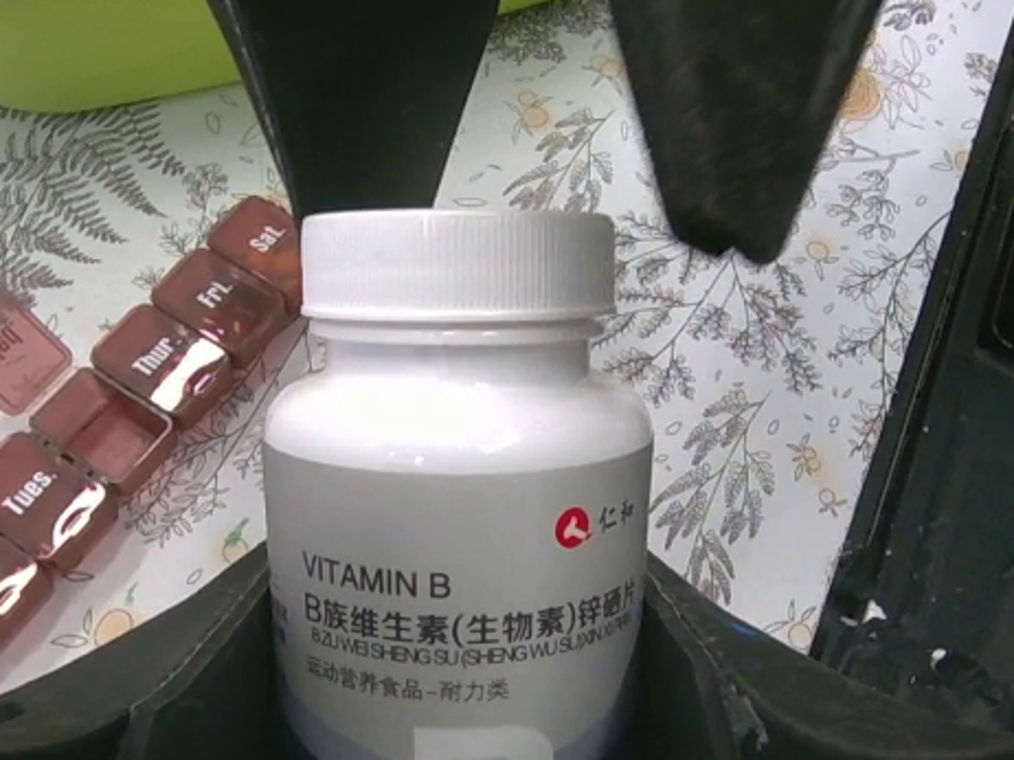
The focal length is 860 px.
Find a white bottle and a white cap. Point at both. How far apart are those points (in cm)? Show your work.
White bottle: pixel (457, 475), depth ≈ 9.0 cm
White cap: pixel (380, 266), depth ≈ 9.4 cm
Gap across the image ≈ 2.4 cm
Depth gap = 9.4 − 9.0 = 0.4 cm
Straight-line distance = √(gap across the image² + depth gap²) = √(2.4² + 0.4²) = 2.4 cm
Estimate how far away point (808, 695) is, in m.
0.081
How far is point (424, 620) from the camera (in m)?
0.093
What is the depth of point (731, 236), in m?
0.074
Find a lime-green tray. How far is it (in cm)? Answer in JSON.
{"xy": [102, 27], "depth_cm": 29.6}
